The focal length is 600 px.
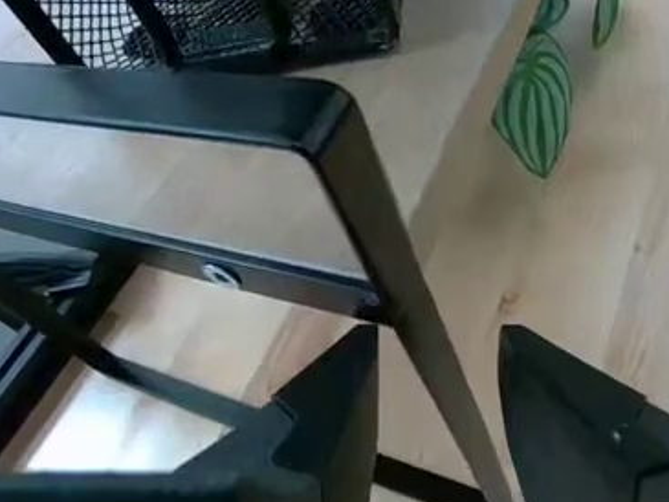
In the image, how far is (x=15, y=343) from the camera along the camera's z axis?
0.999 ft

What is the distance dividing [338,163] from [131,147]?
73 millimetres

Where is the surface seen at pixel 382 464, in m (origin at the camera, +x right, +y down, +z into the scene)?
(0.018, 0.081, 0.225)

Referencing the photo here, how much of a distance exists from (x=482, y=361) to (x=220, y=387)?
0.117m

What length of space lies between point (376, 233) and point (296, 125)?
21 mm

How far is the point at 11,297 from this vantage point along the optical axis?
9.05 inches

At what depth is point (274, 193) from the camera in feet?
0.347

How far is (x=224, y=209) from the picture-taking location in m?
0.110

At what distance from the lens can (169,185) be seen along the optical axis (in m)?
0.118

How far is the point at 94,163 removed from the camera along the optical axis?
13.0 cm

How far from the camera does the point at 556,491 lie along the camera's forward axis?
0.252 ft

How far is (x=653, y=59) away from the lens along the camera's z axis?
0.297 meters

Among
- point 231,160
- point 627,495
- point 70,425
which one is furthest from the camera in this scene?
point 70,425

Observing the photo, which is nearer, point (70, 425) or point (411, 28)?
point (411, 28)

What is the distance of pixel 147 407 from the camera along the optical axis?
277 millimetres

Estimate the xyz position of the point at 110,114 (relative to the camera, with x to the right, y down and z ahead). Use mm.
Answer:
(-30, -18, 81)

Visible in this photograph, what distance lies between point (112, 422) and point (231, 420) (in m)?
0.061

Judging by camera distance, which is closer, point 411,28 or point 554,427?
point 554,427

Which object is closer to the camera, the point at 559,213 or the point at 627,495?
the point at 627,495

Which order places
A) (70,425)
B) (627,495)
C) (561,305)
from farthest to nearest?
(70,425), (561,305), (627,495)

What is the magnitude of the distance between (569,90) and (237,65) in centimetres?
17.2

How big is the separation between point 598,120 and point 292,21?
0.706 feet

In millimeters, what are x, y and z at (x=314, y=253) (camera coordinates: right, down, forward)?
(-3, 0, 97)
